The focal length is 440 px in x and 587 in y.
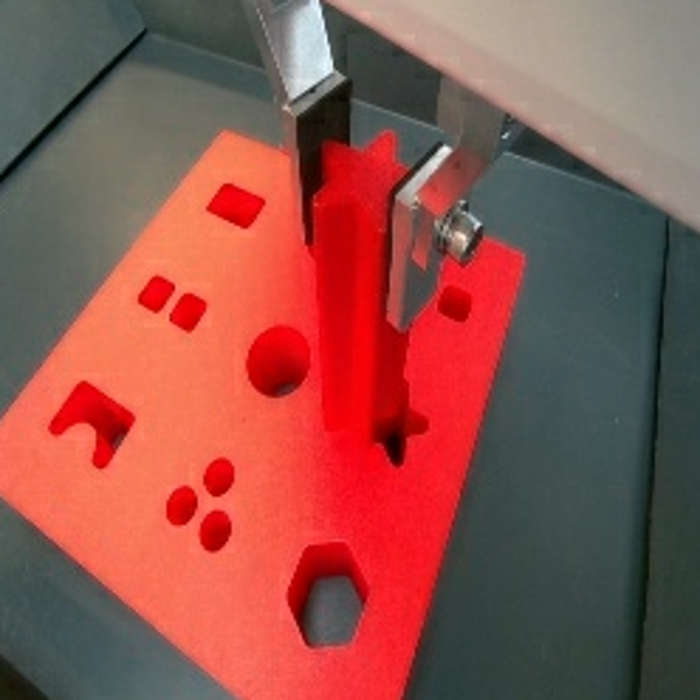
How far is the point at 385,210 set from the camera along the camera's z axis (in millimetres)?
120

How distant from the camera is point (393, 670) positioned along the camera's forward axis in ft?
0.586

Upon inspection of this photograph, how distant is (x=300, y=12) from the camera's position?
0.377 feet

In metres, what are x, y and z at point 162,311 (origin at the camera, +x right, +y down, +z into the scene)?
(-0.110, -0.017, 0.255)

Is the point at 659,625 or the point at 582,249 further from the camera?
the point at 582,249

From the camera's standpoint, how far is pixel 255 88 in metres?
0.431

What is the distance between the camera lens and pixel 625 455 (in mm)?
268

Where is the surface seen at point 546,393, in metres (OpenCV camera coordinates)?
(0.126, 0.021, 0.286)

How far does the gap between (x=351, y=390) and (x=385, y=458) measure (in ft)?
0.182

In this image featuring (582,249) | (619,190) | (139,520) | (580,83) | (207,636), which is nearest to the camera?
(580,83)

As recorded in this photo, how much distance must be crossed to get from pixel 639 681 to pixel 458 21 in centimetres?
24.6

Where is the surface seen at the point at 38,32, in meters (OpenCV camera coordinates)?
(-0.295, -0.226, 0.406)

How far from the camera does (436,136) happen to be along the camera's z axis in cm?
39.2

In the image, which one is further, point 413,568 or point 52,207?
point 52,207

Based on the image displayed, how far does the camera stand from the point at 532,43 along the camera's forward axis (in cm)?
6.7

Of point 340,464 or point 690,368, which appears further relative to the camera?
point 690,368

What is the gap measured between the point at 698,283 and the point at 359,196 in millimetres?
280

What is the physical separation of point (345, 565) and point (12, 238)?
1.109ft

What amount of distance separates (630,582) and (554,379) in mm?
97

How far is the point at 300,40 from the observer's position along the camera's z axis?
0.118 metres

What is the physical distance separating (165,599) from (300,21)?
178mm

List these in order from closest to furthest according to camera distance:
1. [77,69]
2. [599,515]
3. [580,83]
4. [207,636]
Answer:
[580,83], [207,636], [599,515], [77,69]

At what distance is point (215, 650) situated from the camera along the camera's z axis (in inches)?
7.12
